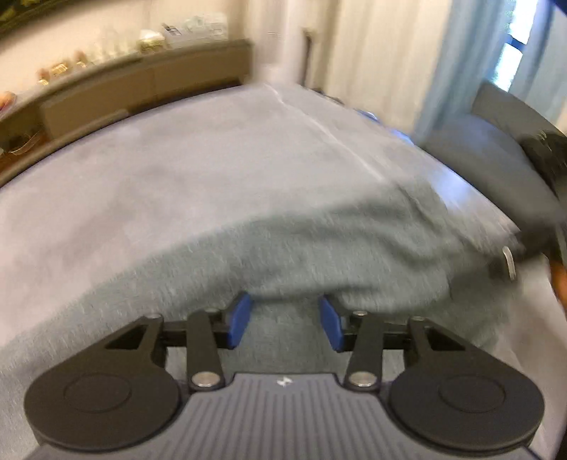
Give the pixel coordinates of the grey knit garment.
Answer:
(319, 247)

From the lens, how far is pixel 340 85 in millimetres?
1446

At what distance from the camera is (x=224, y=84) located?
1289 mm

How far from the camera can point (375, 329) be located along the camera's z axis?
87 millimetres

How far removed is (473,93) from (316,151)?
124.6 centimetres

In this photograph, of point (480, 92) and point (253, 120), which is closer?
point (253, 120)

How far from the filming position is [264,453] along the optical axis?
40mm

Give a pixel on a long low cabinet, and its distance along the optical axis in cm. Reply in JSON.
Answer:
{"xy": [141, 88], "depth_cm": 96.5}

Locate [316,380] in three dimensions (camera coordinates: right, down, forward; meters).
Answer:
(0.008, 0.037, 0.063)

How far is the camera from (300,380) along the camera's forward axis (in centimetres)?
6.3

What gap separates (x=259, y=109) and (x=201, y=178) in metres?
0.20

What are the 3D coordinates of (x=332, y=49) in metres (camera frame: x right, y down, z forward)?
(0.290, -1.193, 1.310)

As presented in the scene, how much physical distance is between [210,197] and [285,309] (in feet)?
0.46

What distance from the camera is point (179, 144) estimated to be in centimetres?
30.4

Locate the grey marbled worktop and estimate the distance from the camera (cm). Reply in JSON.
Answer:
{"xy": [159, 170], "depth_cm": 26.7}

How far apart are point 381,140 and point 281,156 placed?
17.4cm

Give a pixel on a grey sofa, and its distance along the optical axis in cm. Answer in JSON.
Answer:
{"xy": [496, 141], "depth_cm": 69.5}

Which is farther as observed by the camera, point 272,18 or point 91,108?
point 272,18

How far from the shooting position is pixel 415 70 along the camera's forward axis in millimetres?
1047

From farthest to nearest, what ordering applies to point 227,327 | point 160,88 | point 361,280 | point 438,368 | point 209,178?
point 160,88
point 209,178
point 361,280
point 227,327
point 438,368

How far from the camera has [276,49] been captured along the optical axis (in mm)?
1229
